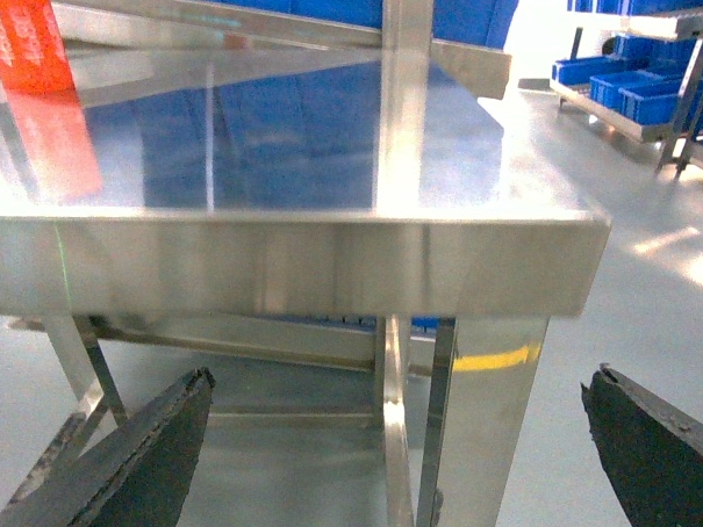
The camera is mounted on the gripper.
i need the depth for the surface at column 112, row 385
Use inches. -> Roughly 37.4 in.
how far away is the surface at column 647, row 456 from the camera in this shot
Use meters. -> Close to 0.080 m.
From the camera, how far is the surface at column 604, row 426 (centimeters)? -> Maybe 9.2 cm.
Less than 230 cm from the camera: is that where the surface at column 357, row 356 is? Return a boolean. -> true
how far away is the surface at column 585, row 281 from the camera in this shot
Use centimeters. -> About 18.2 cm from the camera.
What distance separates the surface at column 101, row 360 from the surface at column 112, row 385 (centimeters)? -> Estimated: 7.1 cm.
